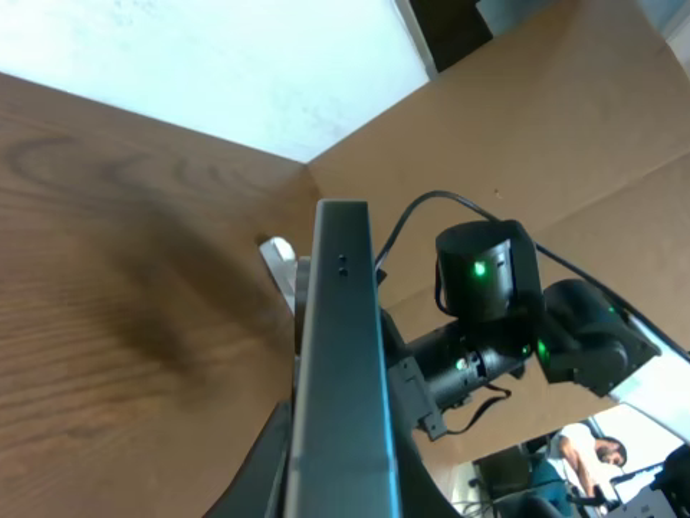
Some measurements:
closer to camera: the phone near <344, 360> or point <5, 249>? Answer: The phone near <344, 360>.
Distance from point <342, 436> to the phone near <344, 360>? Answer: Approx. 14 mm.
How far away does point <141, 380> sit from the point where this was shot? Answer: Approx. 423 mm.
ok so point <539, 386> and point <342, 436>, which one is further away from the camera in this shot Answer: Point <539, 386>.
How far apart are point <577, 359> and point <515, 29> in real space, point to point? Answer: Approx. 928 mm.
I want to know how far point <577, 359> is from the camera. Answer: Approx. 324 mm.
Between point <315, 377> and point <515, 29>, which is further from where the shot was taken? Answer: Point <515, 29>.
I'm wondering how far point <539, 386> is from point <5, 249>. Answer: Approx. 998 mm.
